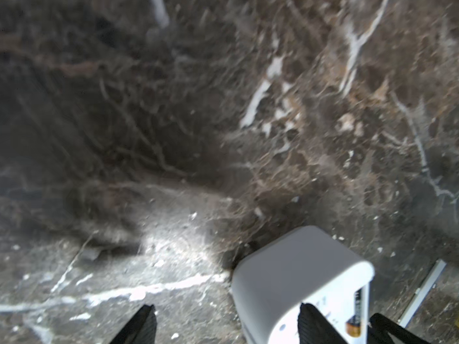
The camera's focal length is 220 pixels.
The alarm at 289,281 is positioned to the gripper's right.
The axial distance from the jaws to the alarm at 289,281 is 0.022 meters.
